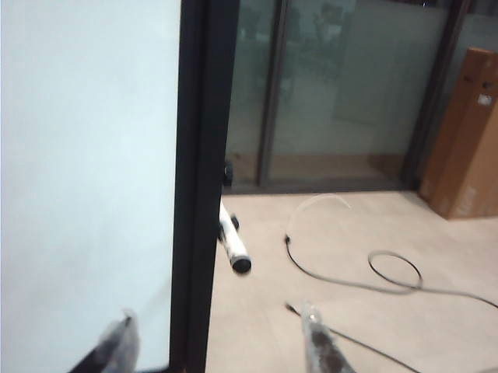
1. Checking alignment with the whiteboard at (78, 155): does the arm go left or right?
Left, I think.
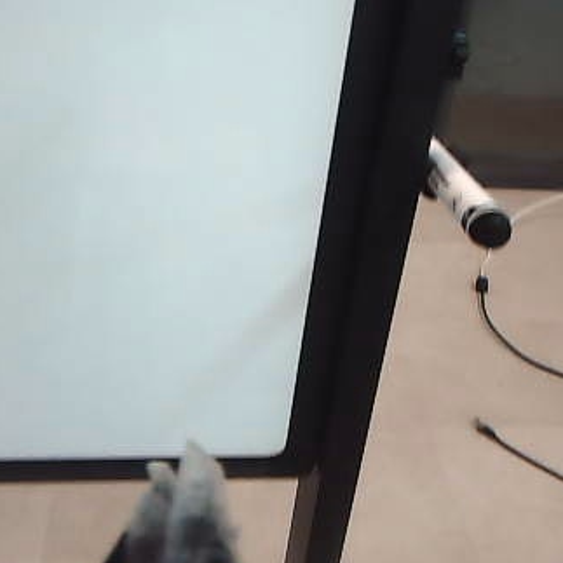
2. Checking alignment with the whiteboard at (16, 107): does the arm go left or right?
Left, I think.
